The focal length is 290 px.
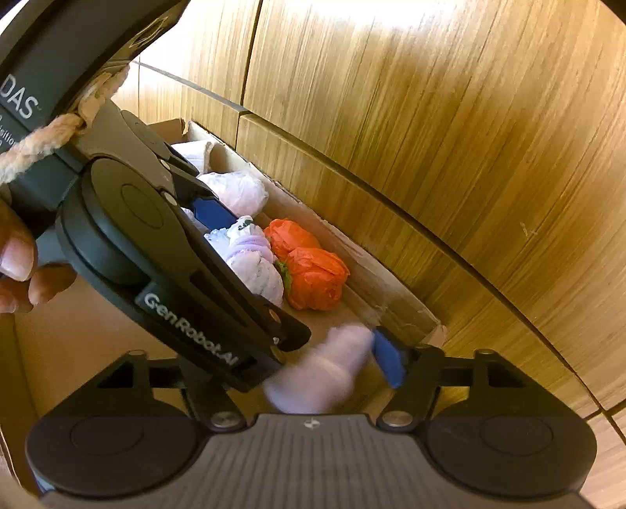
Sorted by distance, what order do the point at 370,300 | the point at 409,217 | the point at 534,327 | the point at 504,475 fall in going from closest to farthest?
the point at 504,475, the point at 534,327, the point at 409,217, the point at 370,300

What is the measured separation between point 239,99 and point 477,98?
0.167 metres

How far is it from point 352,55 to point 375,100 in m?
0.027

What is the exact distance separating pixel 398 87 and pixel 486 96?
40mm

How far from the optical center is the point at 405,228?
0.444ft

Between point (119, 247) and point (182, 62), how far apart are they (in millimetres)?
291

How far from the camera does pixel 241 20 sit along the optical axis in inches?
5.97

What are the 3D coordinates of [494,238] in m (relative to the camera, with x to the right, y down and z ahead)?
(0.075, -0.011, 0.103)

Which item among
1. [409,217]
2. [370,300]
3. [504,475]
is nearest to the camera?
[504,475]

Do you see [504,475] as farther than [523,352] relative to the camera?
No

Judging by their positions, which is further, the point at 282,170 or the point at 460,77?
the point at 282,170

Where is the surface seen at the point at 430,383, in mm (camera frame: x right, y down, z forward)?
(32, 32, 69)

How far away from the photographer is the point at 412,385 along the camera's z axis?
0.069 meters

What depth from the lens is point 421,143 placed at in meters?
0.111

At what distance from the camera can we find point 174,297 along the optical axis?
63 mm

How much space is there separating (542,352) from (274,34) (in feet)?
0.748

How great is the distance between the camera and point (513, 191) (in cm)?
9.0

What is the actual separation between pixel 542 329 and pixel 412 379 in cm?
7.7

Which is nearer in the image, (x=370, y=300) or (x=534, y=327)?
(x=534, y=327)

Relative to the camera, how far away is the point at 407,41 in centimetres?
9.1

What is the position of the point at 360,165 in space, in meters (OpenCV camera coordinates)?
(0.024, -0.050, 0.140)

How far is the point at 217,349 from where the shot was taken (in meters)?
0.075

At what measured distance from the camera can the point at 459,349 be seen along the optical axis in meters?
0.135
